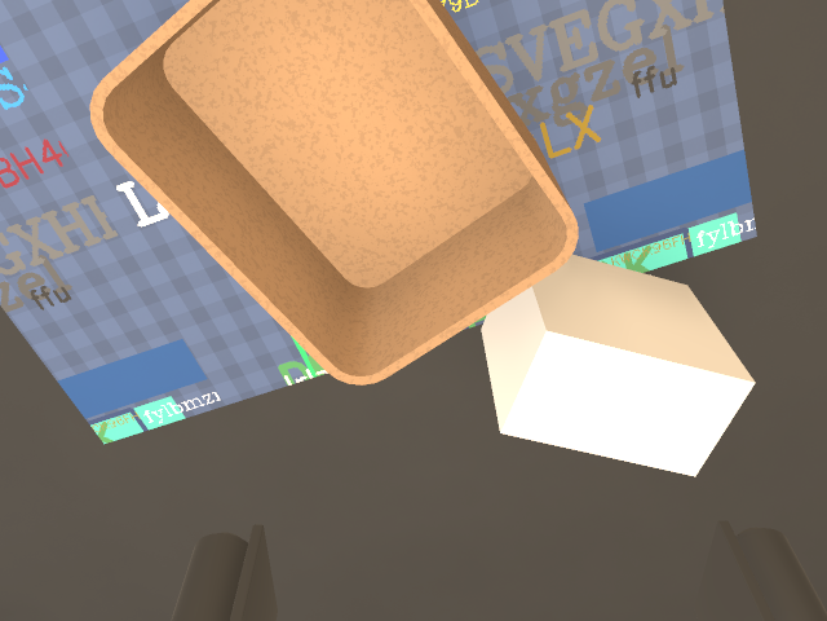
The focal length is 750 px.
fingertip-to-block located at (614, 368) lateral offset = 5.0 centimeters right
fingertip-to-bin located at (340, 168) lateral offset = 3.7 centimeters left
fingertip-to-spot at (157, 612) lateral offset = 14.2 centimeters left
